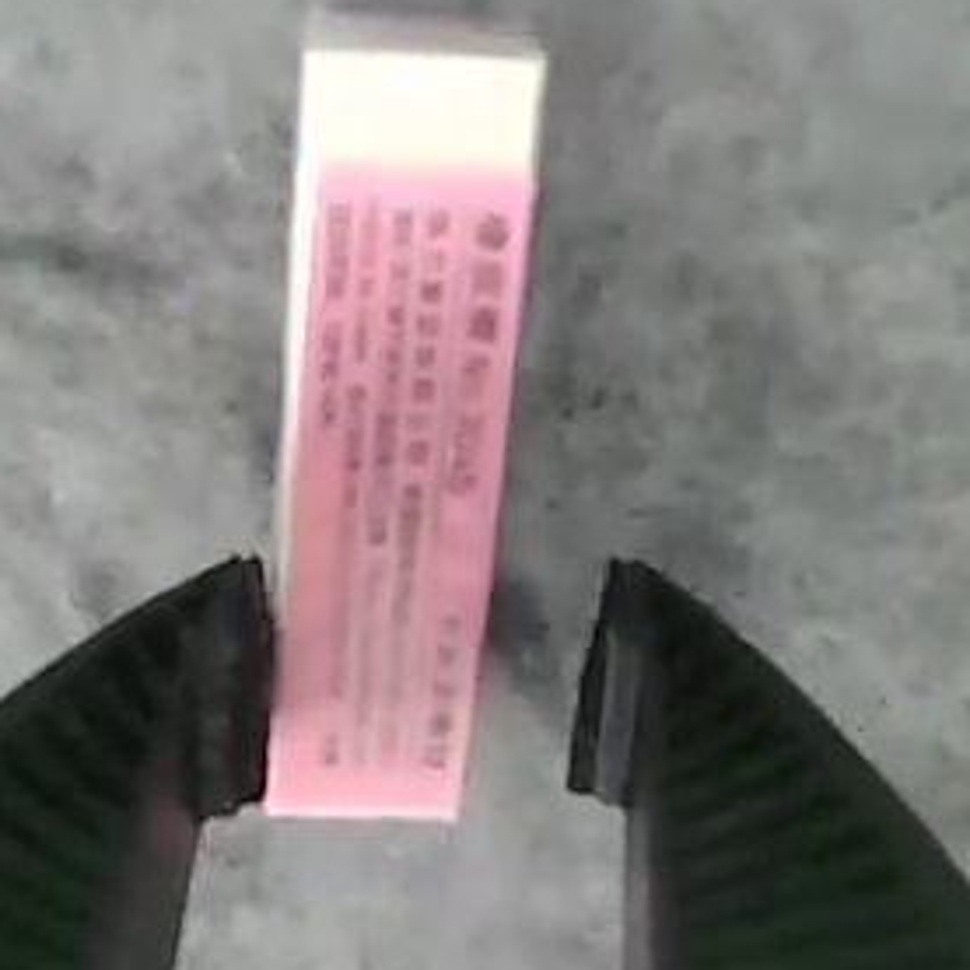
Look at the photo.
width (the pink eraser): 0.6in
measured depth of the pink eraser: 4.6in
